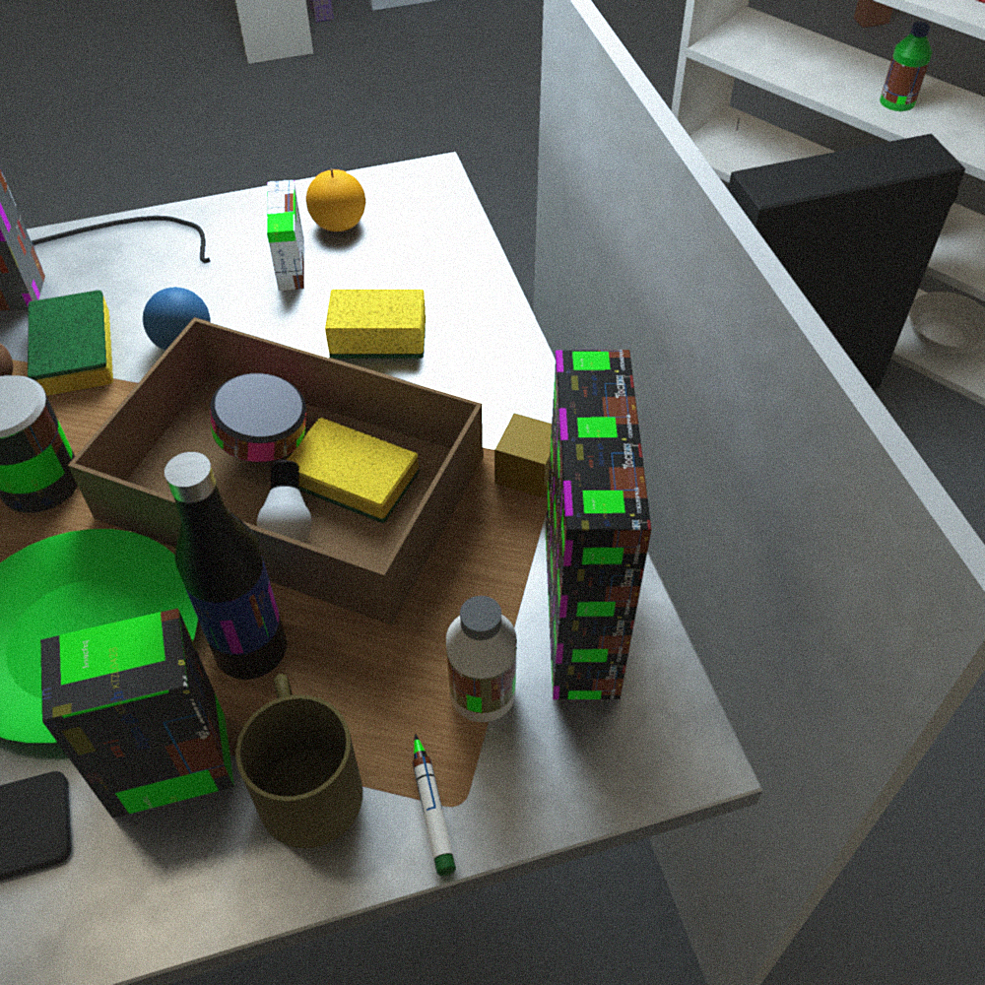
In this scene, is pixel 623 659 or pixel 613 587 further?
pixel 623 659

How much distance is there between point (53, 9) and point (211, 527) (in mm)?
3124

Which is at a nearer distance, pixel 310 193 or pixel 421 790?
pixel 421 790

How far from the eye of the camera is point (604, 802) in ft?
2.652

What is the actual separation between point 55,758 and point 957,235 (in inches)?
77.84

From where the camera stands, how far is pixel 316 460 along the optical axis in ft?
3.214

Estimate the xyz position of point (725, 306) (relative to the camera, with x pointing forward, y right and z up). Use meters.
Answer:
(0.945, 0.205, 0.163)

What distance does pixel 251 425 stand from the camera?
955 mm

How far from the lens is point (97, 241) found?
1224 mm

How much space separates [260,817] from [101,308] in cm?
58.6

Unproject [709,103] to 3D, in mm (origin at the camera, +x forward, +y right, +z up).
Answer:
(2375, 479, 857)

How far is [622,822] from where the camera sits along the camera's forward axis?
798 millimetres

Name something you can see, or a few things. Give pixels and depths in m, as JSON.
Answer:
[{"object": "sponge", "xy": [70, 343], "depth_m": 1.077}]

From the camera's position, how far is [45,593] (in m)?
0.922

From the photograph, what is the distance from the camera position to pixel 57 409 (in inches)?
41.81

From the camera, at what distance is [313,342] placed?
1120mm

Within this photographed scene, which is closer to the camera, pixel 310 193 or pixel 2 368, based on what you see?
pixel 2 368

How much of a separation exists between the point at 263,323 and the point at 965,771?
4.303ft
